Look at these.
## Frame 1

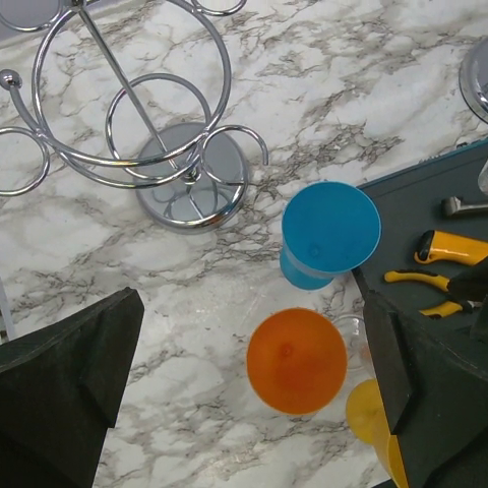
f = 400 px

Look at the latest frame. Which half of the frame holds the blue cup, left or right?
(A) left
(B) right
(B)
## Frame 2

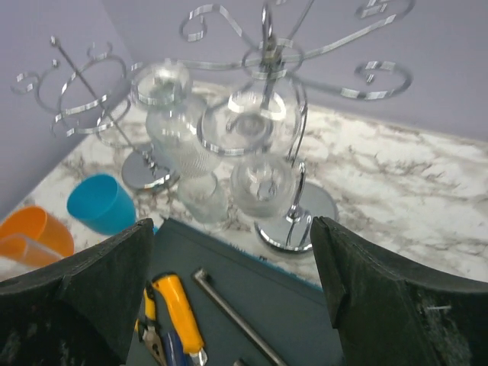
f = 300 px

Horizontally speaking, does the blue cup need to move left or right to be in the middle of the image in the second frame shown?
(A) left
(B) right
(B)
